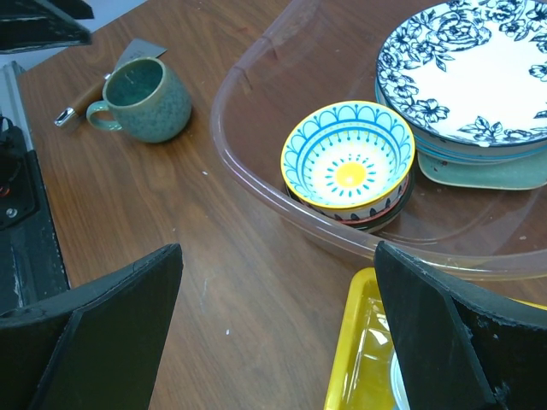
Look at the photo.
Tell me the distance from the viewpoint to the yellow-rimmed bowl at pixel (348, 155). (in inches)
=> roughly 14.2 inches
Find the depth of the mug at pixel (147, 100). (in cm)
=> roughly 42.6 centimeters
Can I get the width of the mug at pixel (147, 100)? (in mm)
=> roughly 118 millimeters
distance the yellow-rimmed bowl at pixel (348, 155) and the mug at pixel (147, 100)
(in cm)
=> roughly 26.4 centimeters
